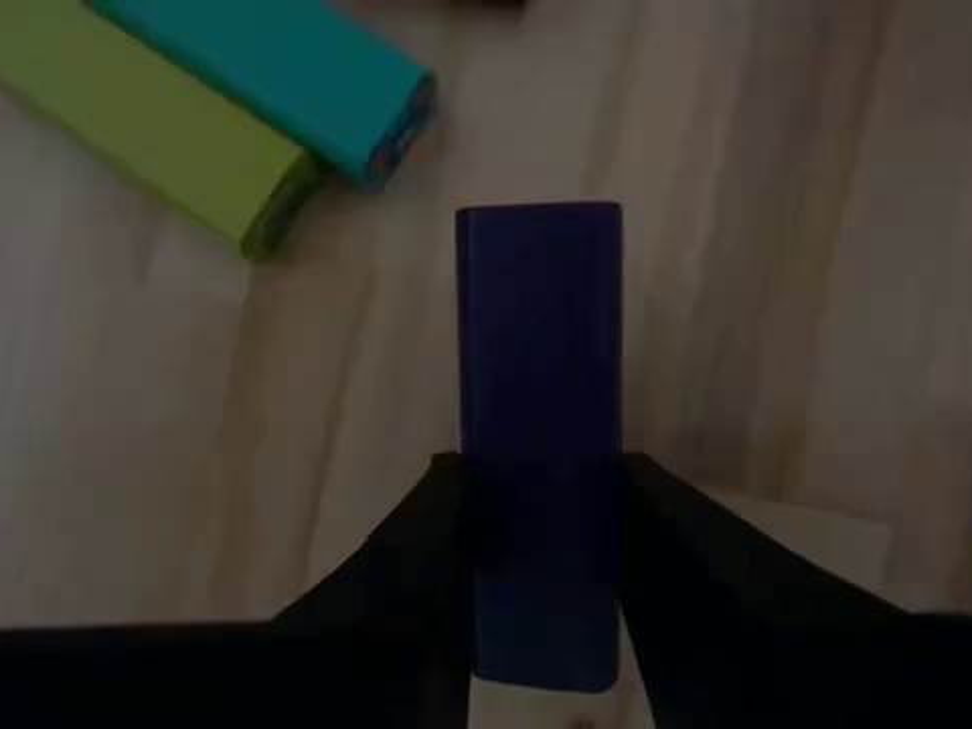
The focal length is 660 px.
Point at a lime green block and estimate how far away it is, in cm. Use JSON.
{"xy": [154, 122], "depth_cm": 12.7}
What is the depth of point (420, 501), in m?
0.085
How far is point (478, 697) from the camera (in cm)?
13.2
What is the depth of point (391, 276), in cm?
13.6
